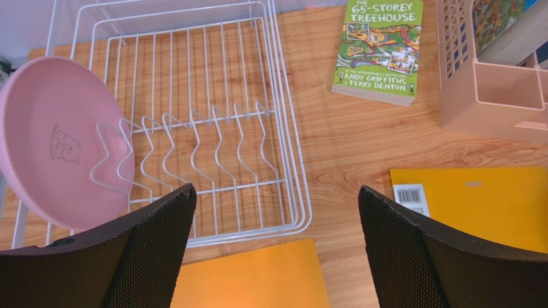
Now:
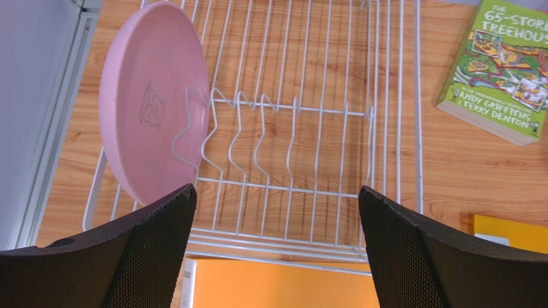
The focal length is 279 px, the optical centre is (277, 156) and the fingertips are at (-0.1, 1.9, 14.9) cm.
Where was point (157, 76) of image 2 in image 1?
[64, 119]
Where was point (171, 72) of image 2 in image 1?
[78, 114]
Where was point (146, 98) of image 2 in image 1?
[54, 138]
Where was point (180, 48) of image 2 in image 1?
[85, 92]
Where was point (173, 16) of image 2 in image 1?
[66, 67]
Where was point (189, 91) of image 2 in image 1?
[100, 126]
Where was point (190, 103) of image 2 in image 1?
[104, 136]
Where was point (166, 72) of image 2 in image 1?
[72, 114]
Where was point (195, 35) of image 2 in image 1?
[97, 79]
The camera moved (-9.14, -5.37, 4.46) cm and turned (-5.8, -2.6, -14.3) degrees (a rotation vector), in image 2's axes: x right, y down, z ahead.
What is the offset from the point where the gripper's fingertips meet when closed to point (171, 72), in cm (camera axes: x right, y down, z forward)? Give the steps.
In image 1: (78, 114)
Lens distortion: small
With the camera's turn undone = (78, 114) rotated by (5.8, 2.6, 14.3) degrees = (111, 40)
Disparity in x = 111 − 171 = -60 px
Pixels from centre = 111 − 277 = -166 px
Depth = (focal length × move right − pixels from centre × move ahead) ÷ disparity = (279 × (-9.14) − (-166) × 4.46) ÷ (-60) = (-2550.06 − (-740.36)) ÷ (-60) = -1809.7 ÷ (-60) = 30.2 cm
Right of the camera ≈ -11.7 cm
Down from the camera ≈ -9.1 cm
From the fingertips = (right, down, depth) − fingertips = (-11.7, -9.1, 30.2) − (-0.1, 1.9, 14.9) = (-11.6, -11.0, 15.3) cm
Between the fingers? no
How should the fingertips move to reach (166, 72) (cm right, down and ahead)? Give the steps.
In image 1: (72, 114)
Lens distortion: small
With the camera's turn undone = (72, 114) rotated by (5.8, 2.6, 14.3) degrees = (105, 38)
Disparity in x = 105 − 166 = -61 px
Pixels from centre = 105 − 277 = -172 px
Depth = (focal length × move right − pixels from centre × move ahead) ÷ disparity = (279 × (-9.14) − (-172) × 4.46) ÷ (-61) = (-2550.06 − (-767.12)) ÷ (-61) = -1782.94 ÷ (-61) = 29.2 cm
Right of the camera ≈ -11.8 cm
Down from the camera ≈ -8.9 cm
From the fingertips = (right, down, depth) − fingertips = (-11.8, -8.9, 29.2) − (-0.1, 1.9, 14.9) = (-11.7, -10.8, 14.3) cm
Between the fingers? no
